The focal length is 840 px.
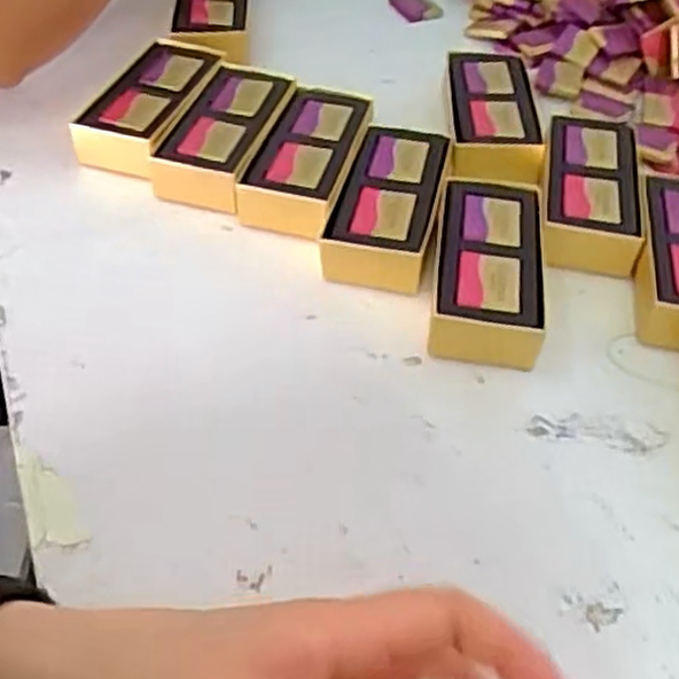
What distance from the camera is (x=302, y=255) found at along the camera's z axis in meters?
0.48

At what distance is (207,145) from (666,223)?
0.894 feet

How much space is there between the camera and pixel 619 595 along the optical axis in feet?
1.16

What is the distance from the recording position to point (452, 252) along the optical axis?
1.461 ft

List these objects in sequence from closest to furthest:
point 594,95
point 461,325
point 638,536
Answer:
point 638,536 < point 461,325 < point 594,95

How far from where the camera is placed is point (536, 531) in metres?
0.37

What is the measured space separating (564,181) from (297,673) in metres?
0.34

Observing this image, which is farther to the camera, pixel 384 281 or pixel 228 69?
pixel 228 69

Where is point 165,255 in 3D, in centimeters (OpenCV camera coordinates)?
(-10.2, -5.0, 49.3)

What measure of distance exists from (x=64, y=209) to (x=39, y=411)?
5.91 inches

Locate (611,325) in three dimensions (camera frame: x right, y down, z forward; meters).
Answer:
(0.146, -0.008, 0.447)

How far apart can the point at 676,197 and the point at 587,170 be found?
0.05 meters

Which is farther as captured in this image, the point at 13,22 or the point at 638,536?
the point at 13,22

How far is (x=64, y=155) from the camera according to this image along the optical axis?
21.08 inches

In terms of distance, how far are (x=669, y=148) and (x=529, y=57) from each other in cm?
14.1

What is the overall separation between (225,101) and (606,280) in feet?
0.86

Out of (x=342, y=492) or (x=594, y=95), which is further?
(x=594, y=95)

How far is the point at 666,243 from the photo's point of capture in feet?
1.49

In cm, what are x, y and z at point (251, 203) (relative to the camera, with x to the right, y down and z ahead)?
(-5.1, -8.0, 48.6)

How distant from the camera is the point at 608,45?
0.63m

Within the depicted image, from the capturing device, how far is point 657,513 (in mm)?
378

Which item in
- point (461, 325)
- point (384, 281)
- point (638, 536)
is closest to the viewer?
point (638, 536)

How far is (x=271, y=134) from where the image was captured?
0.51 m
